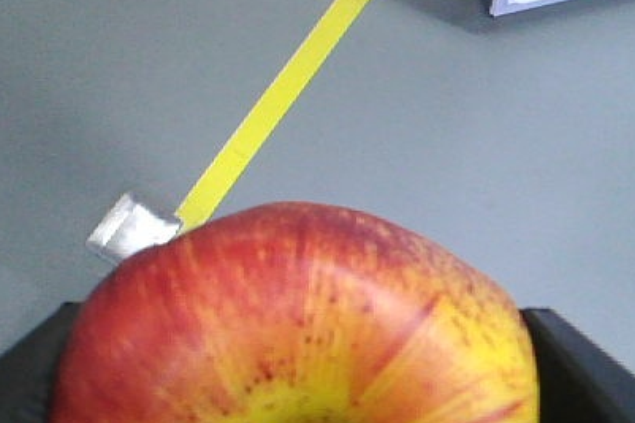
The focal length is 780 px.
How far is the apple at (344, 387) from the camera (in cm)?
10.0
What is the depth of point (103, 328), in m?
0.101
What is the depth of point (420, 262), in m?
0.106
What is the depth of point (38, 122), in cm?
136.4
